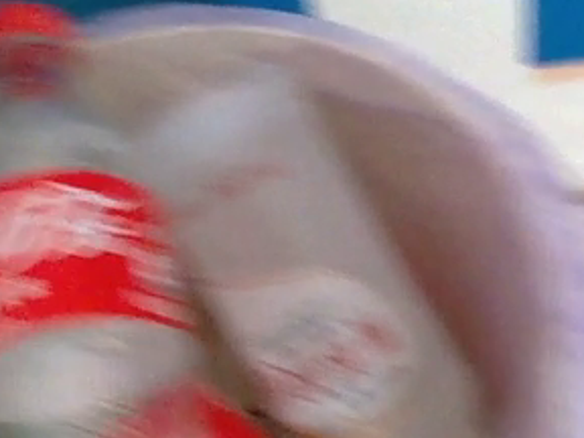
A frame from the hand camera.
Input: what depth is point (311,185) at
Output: Depth: 26.1 cm.
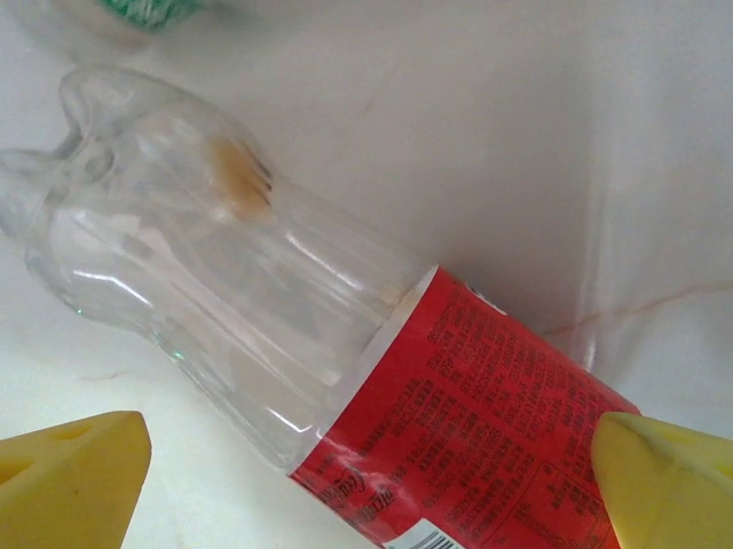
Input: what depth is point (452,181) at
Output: Depth: 13.7 cm.
